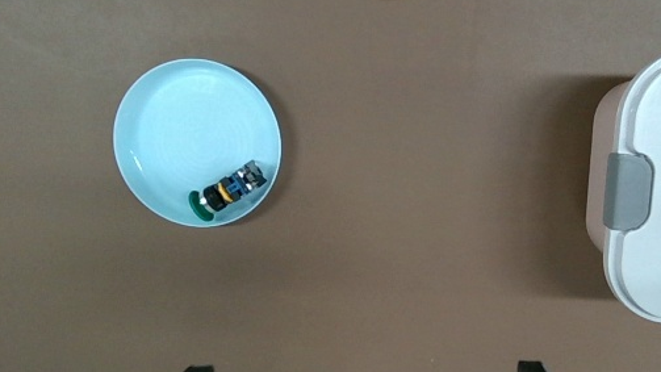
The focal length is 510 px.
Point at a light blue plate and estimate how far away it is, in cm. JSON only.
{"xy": [192, 121], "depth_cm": 56.9}
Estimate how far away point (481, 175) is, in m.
0.576
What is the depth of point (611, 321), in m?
0.601
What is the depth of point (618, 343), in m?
0.605
